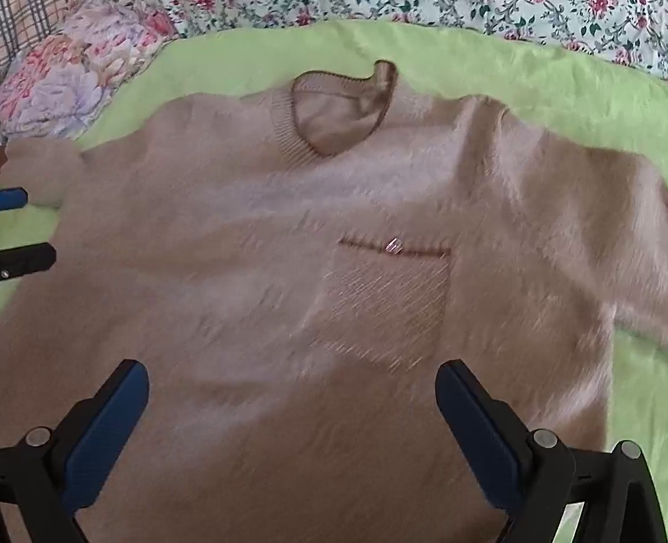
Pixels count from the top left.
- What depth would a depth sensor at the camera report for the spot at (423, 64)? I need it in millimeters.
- 254 millimetres
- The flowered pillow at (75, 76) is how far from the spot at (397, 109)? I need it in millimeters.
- 568 millimetres
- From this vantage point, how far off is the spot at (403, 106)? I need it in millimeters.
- 233 millimetres
